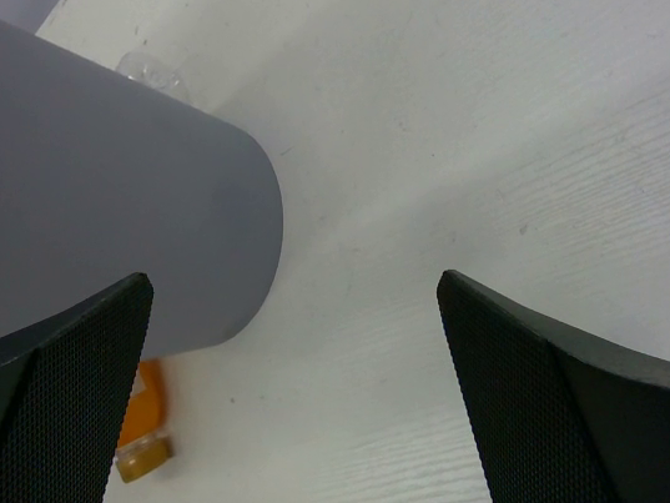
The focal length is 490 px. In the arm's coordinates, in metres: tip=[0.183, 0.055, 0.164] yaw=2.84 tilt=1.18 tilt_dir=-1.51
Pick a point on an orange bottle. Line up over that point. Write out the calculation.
Orange bottle: pixel (144, 451)
Going straight down, the gripper lands at: (482, 286)
Gap right in the picture: about -0.270 m
Gap up in the picture: about -0.128 m
Picture right, in the arm's axes = (cos(yaw), sin(yaw)) = (cos(2.84), sin(2.84)) = (-0.955, 0.297)
Picture up, in the arm's axes = (-sin(yaw), cos(yaw)) = (-0.297, -0.955)
Move = gap right * picture right + gap up * picture up = -0.270 * (-0.955, 0.297) + (-0.128) * (-0.297, -0.955) = (0.296, 0.042) m
Goal = tip + move = (0.183, 0.055) + (0.296, 0.042) = (0.479, 0.097) m
Distance to move = sqrt(0.296^2 + 0.042^2) = 0.299 m
Already lined up (within 0.02 m)? 0.299 >= 0.02, so no
